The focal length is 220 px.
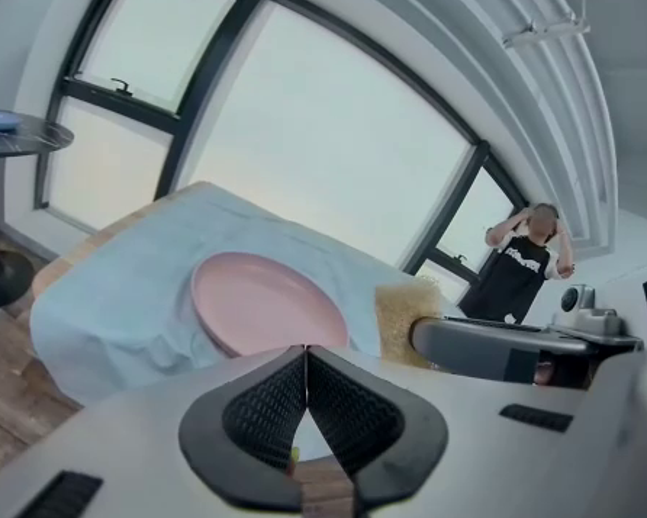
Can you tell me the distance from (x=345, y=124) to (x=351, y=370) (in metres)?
1.245

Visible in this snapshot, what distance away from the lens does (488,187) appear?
143.0 centimetres

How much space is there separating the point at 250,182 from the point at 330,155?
0.461 m

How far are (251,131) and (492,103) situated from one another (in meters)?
1.316

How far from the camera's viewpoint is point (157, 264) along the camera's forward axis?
0.279 meters

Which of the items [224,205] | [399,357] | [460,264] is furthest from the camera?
[460,264]

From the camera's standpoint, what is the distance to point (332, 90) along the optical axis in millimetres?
957

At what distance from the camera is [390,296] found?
15.4cm

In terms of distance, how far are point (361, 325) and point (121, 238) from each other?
473 mm

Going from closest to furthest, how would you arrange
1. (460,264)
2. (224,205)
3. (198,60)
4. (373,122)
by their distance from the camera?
(224,205)
(198,60)
(373,122)
(460,264)

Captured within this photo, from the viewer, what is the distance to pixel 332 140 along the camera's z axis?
107.9 cm

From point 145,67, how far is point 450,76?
5.160 feet

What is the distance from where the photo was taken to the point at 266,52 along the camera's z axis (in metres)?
0.796

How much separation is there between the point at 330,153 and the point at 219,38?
2.647 ft

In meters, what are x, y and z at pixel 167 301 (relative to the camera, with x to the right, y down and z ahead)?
(-0.197, 0.058, 0.241)

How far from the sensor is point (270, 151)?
1.037 metres

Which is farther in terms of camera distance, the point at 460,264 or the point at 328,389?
the point at 460,264

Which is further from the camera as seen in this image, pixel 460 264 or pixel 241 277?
pixel 460 264

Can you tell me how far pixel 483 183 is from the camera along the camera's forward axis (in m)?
1.402

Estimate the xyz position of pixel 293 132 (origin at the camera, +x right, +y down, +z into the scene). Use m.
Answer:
(-0.149, -0.657, 1.018)

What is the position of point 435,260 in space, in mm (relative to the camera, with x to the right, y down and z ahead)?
(858, 22, 1592)

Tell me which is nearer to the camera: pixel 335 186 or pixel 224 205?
pixel 224 205

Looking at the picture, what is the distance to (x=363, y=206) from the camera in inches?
51.30
